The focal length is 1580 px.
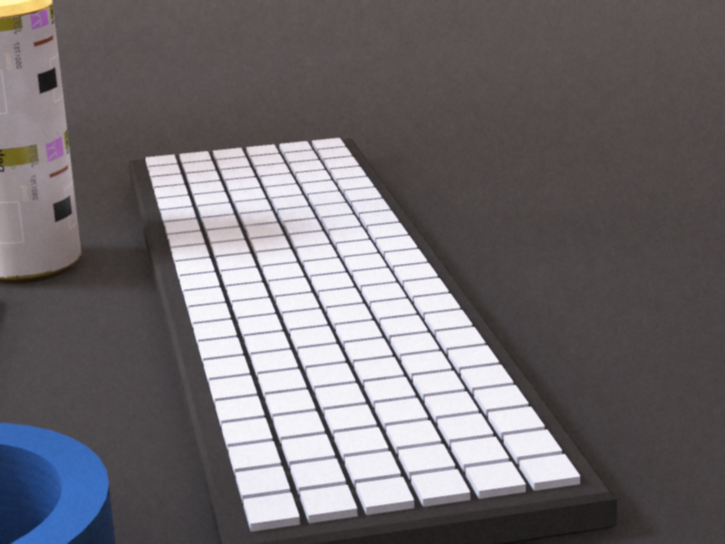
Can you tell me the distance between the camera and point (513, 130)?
0.964 metres

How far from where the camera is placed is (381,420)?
1.883 ft

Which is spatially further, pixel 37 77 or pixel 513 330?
pixel 37 77

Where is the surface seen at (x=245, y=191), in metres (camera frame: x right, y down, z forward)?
(-0.061, -0.042, 0.820)

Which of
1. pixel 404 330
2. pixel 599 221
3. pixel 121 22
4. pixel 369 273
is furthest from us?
pixel 121 22

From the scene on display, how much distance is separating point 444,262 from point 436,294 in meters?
0.082

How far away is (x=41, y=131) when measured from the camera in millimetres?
734

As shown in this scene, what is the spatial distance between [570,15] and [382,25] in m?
0.150

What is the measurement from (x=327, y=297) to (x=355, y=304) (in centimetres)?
1.4

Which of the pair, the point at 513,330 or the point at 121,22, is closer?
the point at 513,330

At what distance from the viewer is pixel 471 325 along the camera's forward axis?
0.647 meters

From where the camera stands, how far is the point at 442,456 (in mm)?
542

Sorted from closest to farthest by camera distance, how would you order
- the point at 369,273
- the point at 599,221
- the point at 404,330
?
the point at 404,330 → the point at 369,273 → the point at 599,221

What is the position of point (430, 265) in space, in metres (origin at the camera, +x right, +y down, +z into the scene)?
(0.031, -0.003, 0.719)

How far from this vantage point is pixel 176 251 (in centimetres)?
74.1

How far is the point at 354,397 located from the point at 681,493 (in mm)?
124

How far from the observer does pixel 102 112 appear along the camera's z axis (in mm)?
1041

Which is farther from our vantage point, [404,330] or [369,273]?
[369,273]

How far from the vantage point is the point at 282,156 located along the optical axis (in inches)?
34.87

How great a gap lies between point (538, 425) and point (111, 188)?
1.318ft

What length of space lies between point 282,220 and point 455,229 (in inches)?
3.55

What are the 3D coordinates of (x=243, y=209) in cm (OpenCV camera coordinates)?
(-6.0, -3.1, 79.3)

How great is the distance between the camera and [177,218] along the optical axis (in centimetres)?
78.5
